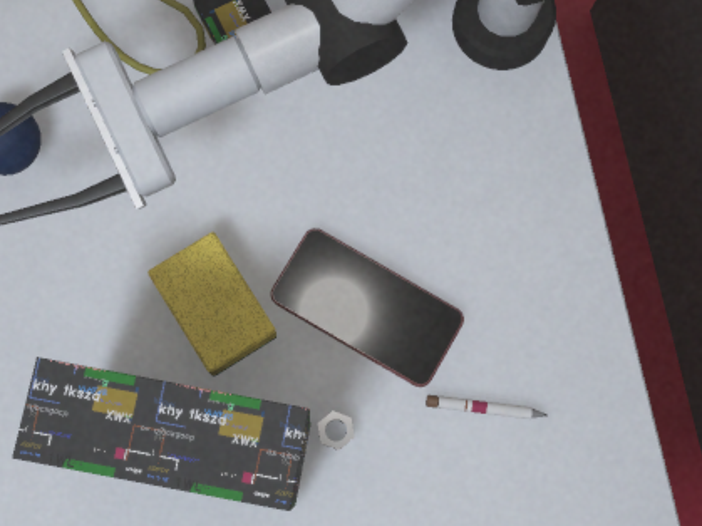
**Question:** Measure how far the pen at x=483, y=407 and the sponge at x=213, y=304 are from each other. Report lengths in inches.
**Answer:** 8.6

**Question:** Measure how far the spot at x=263, y=501 and the box at x=163, y=434 are from each other. Report lengths in inches.
**Answer:** 2.8

**Question:** Measure how far the spot at x=620, y=49 and the spot at x=371, y=71 are from each other. Report lengths in inches.
**Answer:** 43.7

**Question:** Measure how far the spot at x=352, y=342 and the spot at x=406, y=278 are from each other. Report lengths in inches.
**Answer:** 2.6

**Question:** Measure how far the spot at x=10, y=505 and the spot at x=151, y=386 are from each other. Report lengths in inches.
**Answer:** 10.1

**Question:** hey which is further back, the box at x=163, y=434 or the sponge at x=213, y=304
**Answer:** sponge

